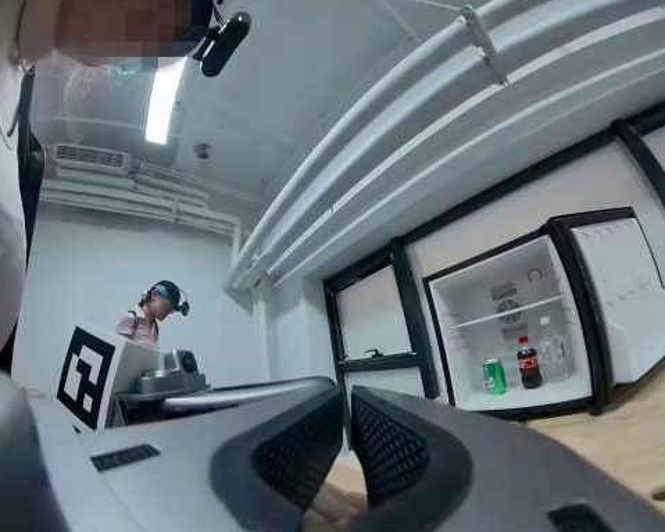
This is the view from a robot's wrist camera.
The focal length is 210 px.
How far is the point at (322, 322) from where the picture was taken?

The point at (322, 322) has a depth from the camera of 199.2 cm.

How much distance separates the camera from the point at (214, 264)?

The distance from the camera to the point at (214, 264) is 252.2 cm.

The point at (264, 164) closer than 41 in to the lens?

No.

